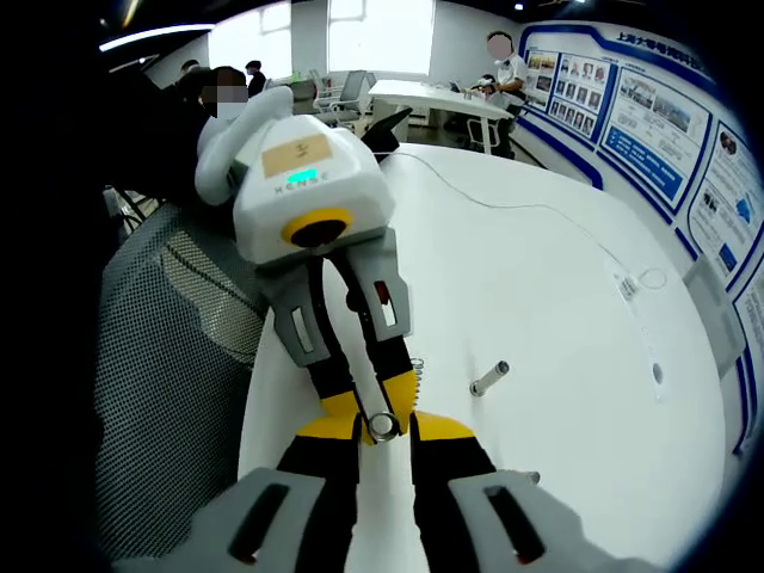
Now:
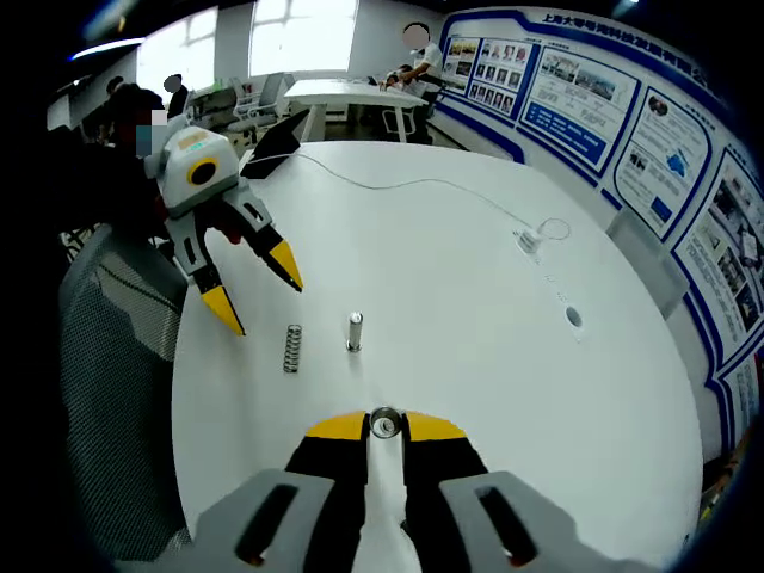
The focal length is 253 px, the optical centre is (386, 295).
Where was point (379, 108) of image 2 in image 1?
[464, 116]
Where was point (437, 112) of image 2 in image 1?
[518, 127]
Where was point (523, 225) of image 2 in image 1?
[622, 268]
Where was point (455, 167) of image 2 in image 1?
[558, 193]
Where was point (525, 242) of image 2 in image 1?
[627, 289]
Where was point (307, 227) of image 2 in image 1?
[424, 241]
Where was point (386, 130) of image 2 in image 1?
[470, 139]
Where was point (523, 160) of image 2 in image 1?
[601, 186]
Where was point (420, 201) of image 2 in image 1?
[535, 228]
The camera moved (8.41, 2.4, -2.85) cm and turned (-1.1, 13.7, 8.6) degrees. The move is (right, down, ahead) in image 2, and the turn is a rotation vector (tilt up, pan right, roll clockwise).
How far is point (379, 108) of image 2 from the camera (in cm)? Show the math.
Same point in image 1: (464, 116)
Lens distortion: too large to triangulate
Depth by eye ≈ 186.1 cm
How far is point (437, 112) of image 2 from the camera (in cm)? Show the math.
Same point in image 1: (518, 127)
Lens distortion: too large to triangulate
Depth by eye ≈ 340.1 cm
